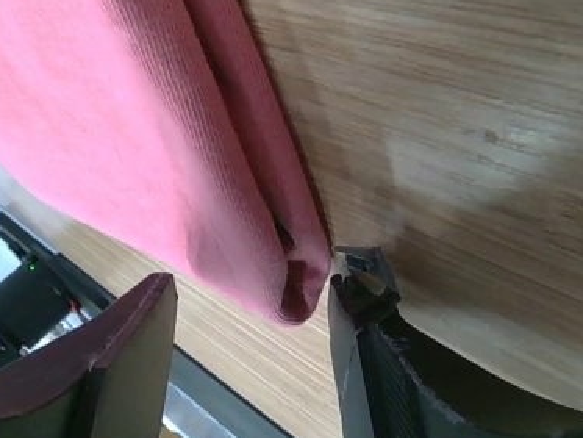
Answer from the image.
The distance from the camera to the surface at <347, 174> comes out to 117 mm.
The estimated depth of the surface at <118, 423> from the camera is 91 mm.
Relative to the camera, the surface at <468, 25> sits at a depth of 75 mm.
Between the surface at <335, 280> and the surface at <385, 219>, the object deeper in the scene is the surface at <335, 280>.
